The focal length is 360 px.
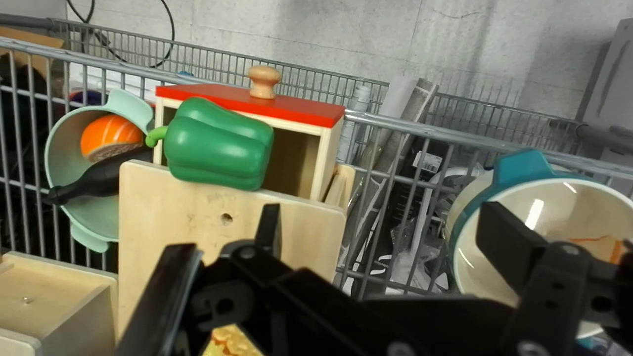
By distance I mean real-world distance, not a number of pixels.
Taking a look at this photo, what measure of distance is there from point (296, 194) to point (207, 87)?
0.330 ft

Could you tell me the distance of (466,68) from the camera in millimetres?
912

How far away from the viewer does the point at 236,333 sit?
0.224 m

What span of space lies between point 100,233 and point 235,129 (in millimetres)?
206

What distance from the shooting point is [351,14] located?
3.037 ft

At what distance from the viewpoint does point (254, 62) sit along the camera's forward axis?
97.0cm

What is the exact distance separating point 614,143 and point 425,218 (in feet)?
1.191

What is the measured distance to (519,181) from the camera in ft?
0.782

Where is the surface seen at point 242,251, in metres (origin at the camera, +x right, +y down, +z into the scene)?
(-0.023, 0.023, 0.114)

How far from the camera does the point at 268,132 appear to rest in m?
0.203

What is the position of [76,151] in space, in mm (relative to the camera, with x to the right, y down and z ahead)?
(-213, -24, 325)

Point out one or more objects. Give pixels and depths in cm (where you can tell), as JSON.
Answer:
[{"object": "wooden box", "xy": [167, 207], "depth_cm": 23.1}, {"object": "pale green bowl", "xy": [94, 211], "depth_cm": 33.2}, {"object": "wire shelf", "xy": [425, 129]}, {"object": "black bottle", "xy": [111, 173], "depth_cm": 30.0}, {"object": "green pepper", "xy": [217, 144], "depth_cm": 19.3}]

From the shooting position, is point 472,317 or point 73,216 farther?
point 73,216

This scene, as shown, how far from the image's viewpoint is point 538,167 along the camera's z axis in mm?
235

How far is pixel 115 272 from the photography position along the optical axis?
40.5 cm

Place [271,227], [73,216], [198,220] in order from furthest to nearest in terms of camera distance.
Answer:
1. [73,216]
2. [198,220]
3. [271,227]

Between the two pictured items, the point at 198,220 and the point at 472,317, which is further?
the point at 198,220

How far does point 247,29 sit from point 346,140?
421mm
